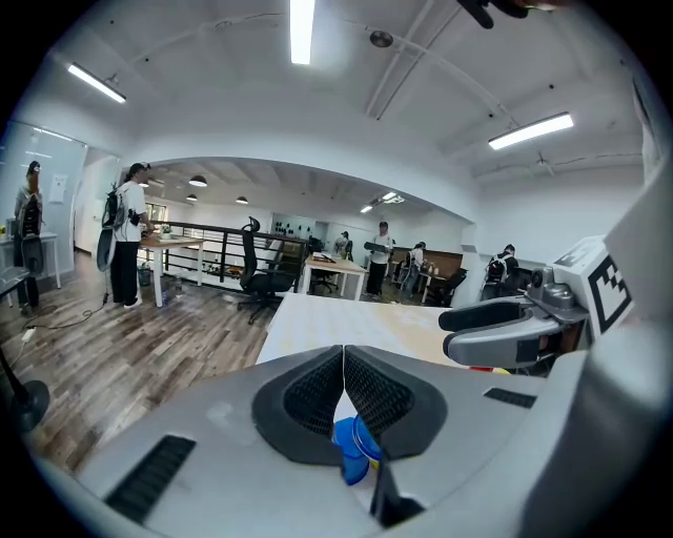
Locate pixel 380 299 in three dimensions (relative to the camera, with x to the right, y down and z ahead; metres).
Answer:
(0.871, 0.650, 3.323)

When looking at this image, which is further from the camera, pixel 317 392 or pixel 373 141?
pixel 373 141

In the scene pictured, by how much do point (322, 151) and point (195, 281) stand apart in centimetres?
291.0

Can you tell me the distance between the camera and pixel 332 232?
4640 millimetres

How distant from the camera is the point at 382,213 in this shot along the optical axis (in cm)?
488.9

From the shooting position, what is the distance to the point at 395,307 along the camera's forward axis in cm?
77.6

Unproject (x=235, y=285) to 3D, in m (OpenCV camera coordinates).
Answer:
(-1.713, 0.255, 2.331)

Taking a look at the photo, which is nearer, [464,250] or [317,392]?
[317,392]

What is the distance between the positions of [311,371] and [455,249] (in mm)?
4552

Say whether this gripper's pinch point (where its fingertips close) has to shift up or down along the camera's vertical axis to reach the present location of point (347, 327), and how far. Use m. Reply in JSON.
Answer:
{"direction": "down", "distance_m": 0.135}

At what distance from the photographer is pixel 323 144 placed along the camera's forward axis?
2103 mm

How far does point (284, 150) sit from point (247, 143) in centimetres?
63.3

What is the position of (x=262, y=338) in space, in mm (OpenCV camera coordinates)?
(-744, 669, 1378)

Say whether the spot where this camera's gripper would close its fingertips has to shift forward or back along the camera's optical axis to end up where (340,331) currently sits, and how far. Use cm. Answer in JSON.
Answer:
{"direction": "forward", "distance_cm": 35.8}

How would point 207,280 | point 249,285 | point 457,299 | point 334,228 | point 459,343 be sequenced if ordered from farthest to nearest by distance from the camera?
point 334,228 → point 457,299 → point 207,280 → point 249,285 → point 459,343

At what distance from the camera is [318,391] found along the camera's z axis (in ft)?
0.256

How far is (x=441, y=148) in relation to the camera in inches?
94.07

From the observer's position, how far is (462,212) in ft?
8.710

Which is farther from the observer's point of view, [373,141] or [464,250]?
[464,250]

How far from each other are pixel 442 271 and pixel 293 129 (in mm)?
4540

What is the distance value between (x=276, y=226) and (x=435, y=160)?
4.358 metres

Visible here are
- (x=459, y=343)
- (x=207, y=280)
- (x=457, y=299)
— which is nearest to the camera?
(x=459, y=343)

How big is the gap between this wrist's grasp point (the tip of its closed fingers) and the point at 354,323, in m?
0.455

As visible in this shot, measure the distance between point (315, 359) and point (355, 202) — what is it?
5186 millimetres

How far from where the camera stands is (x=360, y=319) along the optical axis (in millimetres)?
575

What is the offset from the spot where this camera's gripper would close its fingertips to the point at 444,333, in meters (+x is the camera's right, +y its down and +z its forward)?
(0.408, 0.201, 0.431)

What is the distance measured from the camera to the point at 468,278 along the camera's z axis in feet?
9.691
